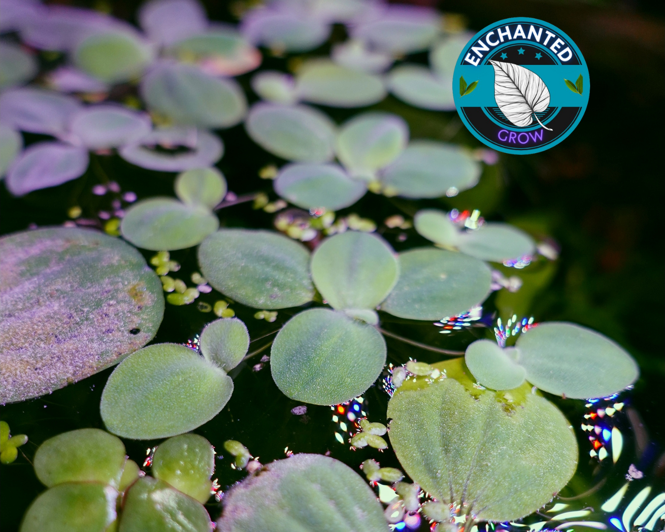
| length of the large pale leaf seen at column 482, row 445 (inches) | 0.9 |
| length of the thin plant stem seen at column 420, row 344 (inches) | 0.5 |
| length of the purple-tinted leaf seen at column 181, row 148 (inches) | 0.7 |
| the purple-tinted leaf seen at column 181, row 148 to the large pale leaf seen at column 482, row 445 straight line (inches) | 2.8 |
